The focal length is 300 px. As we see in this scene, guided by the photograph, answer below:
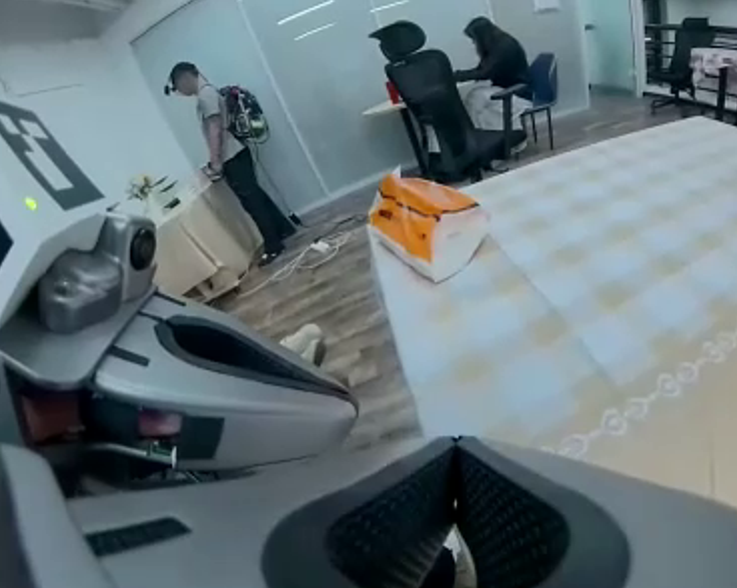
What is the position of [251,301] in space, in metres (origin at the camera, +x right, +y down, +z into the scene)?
(-0.887, 0.050, 2.367)

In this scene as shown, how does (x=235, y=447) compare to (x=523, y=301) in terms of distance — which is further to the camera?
(x=523, y=301)

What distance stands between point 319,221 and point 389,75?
1.680 meters

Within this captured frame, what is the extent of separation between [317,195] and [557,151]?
2342mm

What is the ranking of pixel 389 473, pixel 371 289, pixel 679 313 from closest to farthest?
pixel 389 473, pixel 679 313, pixel 371 289

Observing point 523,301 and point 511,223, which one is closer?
point 523,301

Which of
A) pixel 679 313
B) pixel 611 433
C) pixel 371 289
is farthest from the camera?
pixel 371 289

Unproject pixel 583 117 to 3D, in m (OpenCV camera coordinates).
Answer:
(2.172, -1.985, 2.439)

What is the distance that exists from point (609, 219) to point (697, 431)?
0.265m

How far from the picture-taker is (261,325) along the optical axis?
2.047m

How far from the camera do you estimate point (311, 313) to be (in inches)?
73.89

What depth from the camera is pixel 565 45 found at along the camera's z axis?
2.229 meters

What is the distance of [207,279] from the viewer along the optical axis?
8.249ft

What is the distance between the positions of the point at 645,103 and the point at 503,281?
420.4cm

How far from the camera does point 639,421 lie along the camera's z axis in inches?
5.69

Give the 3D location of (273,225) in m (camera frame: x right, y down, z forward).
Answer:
(-0.843, -0.594, 2.727)

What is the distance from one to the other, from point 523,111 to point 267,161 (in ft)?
7.723

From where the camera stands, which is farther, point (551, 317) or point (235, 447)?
point (551, 317)

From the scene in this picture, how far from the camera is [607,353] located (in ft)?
0.617

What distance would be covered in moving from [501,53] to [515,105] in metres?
0.441

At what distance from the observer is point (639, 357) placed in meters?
0.171

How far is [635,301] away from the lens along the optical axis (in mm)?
202

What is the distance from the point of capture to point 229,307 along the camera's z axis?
2490mm
